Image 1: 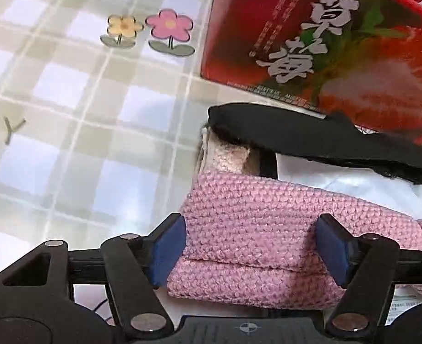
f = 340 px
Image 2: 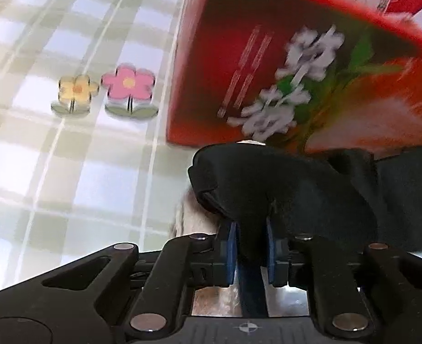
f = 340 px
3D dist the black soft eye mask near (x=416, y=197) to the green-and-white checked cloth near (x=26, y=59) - 298 millimetres
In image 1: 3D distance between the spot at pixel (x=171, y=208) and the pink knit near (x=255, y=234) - 75 millimetres
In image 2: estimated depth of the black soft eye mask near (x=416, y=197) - 185 millimetres
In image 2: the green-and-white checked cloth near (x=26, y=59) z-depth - 235 millimetres
